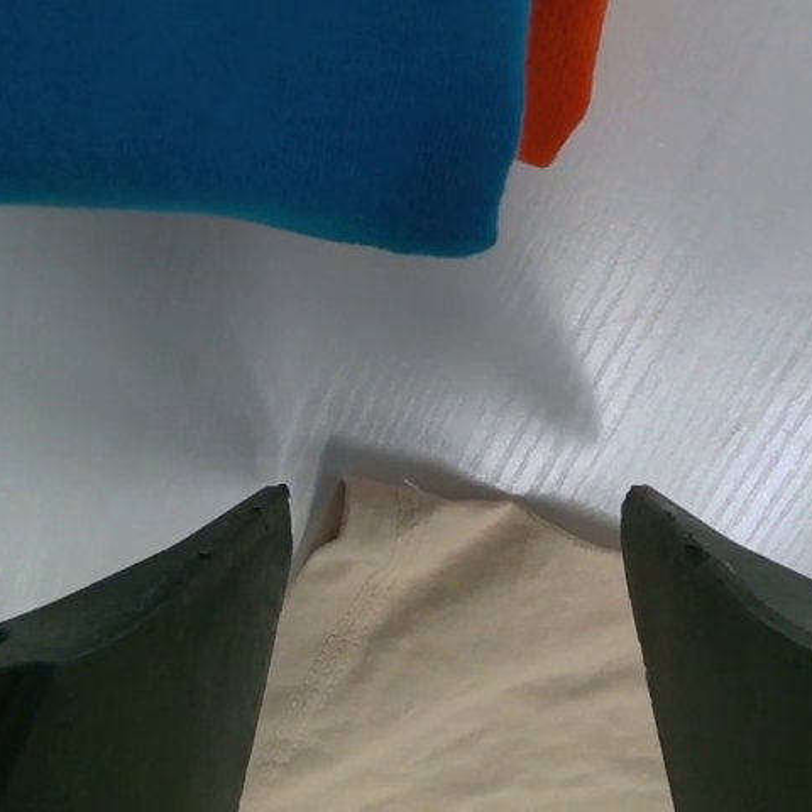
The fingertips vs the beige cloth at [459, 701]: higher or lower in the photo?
higher
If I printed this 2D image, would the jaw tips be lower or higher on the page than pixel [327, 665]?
higher
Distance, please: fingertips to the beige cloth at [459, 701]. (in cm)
7.7
